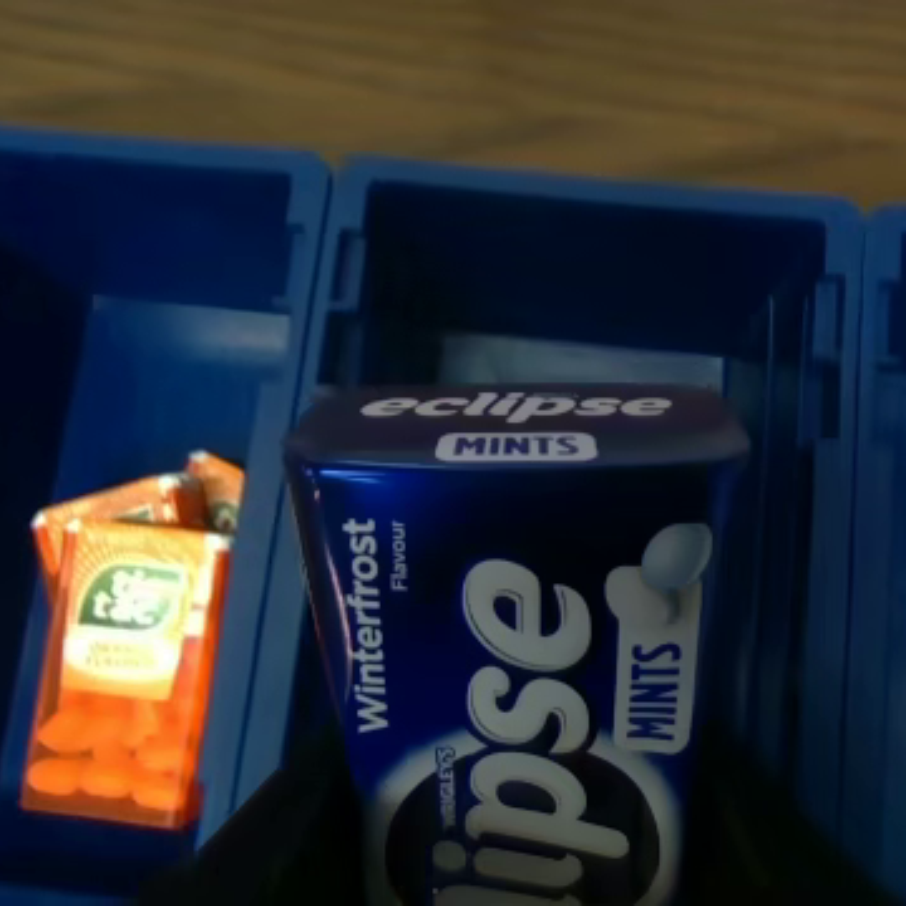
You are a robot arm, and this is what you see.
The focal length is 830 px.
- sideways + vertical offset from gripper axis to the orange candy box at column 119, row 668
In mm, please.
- 89 millimetres to the left, 45 millimetres down
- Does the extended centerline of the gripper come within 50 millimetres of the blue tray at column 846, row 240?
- no
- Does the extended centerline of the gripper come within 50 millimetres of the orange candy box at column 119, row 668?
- no
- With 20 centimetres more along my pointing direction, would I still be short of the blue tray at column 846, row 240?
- no
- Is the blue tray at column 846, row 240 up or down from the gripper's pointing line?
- up
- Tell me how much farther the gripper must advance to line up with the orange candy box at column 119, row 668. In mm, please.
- around 55 millimetres
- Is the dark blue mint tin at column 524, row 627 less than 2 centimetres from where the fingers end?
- no
